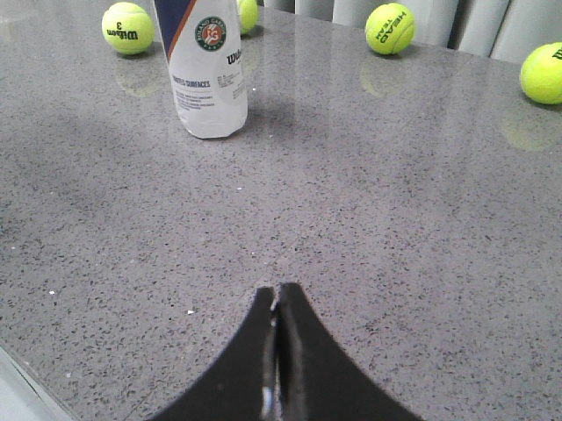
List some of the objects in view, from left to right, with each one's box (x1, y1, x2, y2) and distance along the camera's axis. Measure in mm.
- yellow tennis ball: [102, 2, 155, 54]; 581 mm
- white cleaner bottle: [154, 0, 248, 139]; 374 mm
- yellow tennis ball: [364, 3, 415, 54]; 572 mm
- yellow tennis ball: [520, 42, 562, 104]; 476 mm

